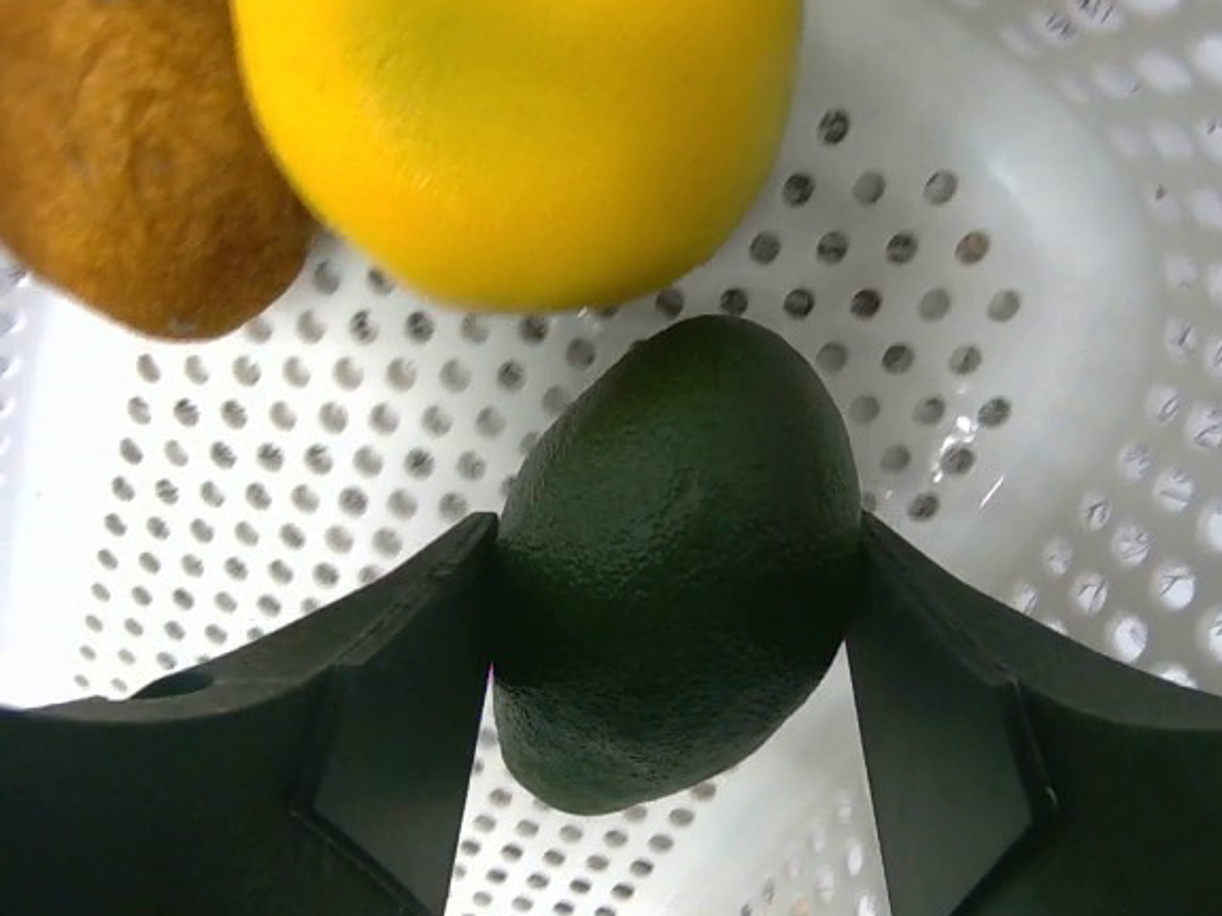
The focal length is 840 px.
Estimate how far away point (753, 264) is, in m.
0.15
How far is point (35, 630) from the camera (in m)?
0.22
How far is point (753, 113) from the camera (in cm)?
10.5
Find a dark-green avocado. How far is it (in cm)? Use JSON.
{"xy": [676, 551], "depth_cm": 11.1}
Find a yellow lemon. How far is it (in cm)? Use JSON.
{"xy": [525, 100], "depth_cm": 9.4}
